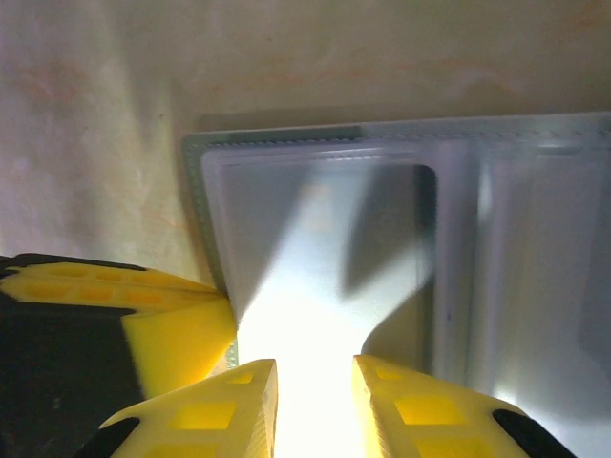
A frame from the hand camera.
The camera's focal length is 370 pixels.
For this image, determine the depth of pixel (x=111, y=319).
Answer:
~8.9 centimeters
Distance of pixel (x=580, y=98) from the lens?
Answer:
~6.3 centimeters
What's the 3D distance pixel (x=549, y=86) to pixel (x=194, y=381)?
Answer:
~11.0 centimeters
For this image, determine the depth of pixel (x=361, y=56).
Answer:
~8.1 centimeters
Along the viewing direction, how far away is pixel (x=549, y=86)?
Answer:
~6.4 centimeters
Give me the depth of pixel (x=56, y=97).
Answer:
~15.8 centimeters
closest to cam between pixel (x=503, y=359) and pixel (x=194, y=381)?
Answer:
pixel (x=503, y=359)
